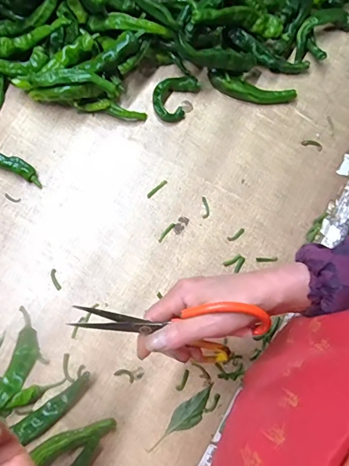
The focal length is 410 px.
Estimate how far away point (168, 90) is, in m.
0.565
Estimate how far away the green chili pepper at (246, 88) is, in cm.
57.6
